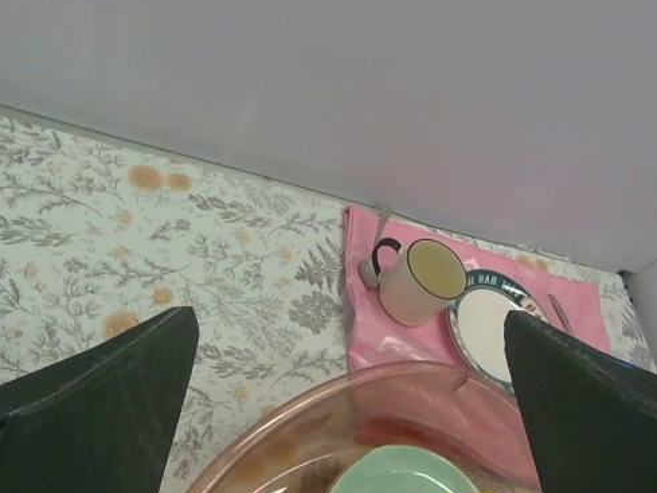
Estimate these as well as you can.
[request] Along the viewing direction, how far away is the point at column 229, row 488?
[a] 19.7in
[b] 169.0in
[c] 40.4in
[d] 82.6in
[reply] [a]
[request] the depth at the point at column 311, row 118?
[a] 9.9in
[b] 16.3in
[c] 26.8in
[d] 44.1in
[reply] [c]
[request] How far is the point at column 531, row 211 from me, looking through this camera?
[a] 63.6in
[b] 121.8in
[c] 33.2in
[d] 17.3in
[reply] [c]
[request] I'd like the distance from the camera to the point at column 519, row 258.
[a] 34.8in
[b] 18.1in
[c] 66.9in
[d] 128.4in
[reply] [a]
